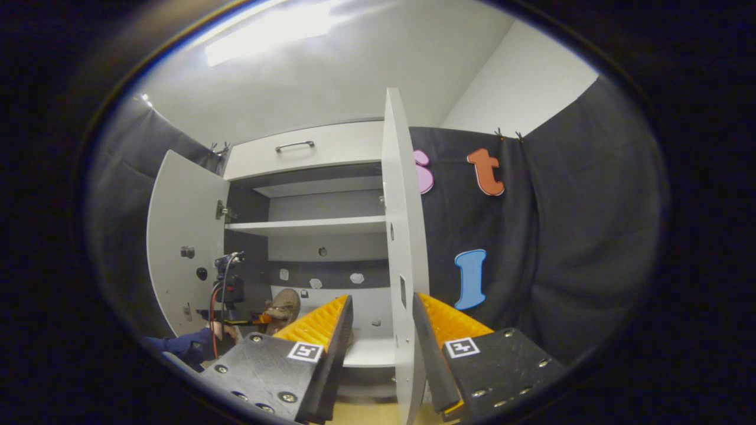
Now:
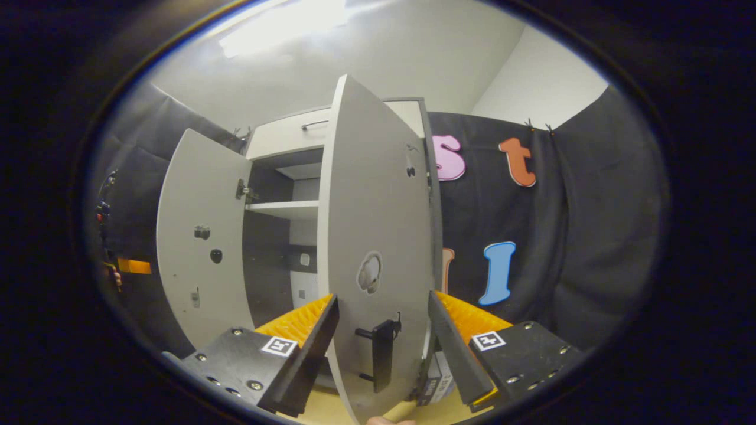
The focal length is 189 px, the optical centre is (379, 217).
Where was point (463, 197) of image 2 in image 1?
[433, 209]
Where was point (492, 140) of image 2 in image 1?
[461, 152]
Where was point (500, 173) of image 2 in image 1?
[468, 184]
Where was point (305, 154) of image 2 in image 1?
[280, 176]
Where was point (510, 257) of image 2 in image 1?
[481, 263]
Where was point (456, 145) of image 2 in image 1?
[425, 159]
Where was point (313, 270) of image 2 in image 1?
[292, 284]
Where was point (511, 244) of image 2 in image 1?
[482, 251]
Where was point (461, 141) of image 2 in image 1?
[430, 156]
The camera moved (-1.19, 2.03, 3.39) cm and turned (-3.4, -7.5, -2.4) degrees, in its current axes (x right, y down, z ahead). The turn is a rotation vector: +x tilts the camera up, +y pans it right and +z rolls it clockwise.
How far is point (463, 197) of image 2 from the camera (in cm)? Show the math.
Match in image 1: (433, 209)
Lens distortion: small
Corrected for the turn = (433, 209) rotated by (3.4, 7.5, 2.4) degrees = (462, 200)
Shift in y = 200 - 197 = 3 px, too small to triangulate
Depth by eye ≈ 64.7 cm
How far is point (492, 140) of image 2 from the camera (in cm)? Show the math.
Match in image 1: (461, 152)
Lens distortion: too large to triangulate
Depth by eye ≈ 67.4 cm
